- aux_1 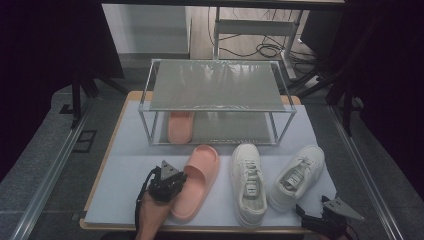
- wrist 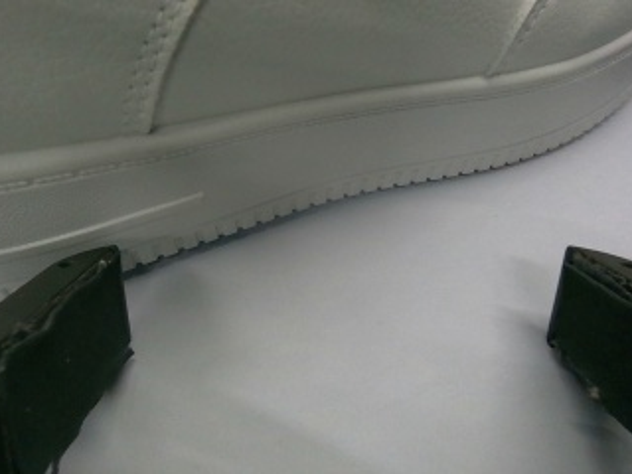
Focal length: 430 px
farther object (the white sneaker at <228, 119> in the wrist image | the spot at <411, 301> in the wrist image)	the spot at <411, 301> in the wrist image
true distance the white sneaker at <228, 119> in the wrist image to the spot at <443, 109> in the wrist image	5.2 centimeters
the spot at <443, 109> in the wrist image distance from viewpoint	10.3 centimeters
